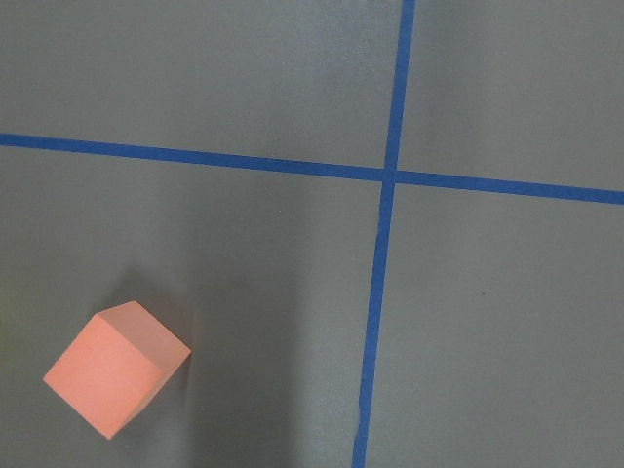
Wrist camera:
How far from the camera would you say point (84, 361) is? I need it in cm. Just the number.

30.3

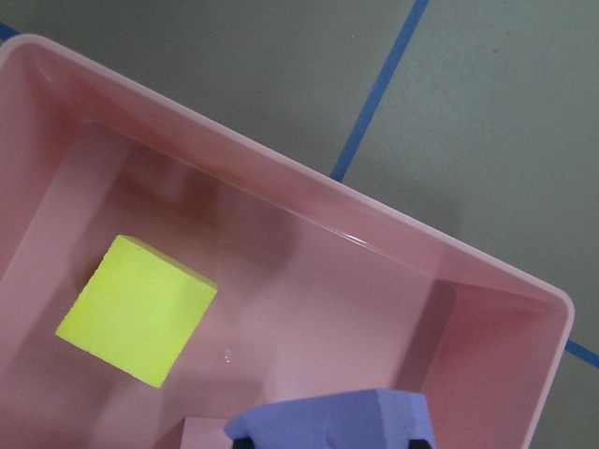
How far from the camera would you say point (406, 115) is? I need it in cm. Just the number.

34.0

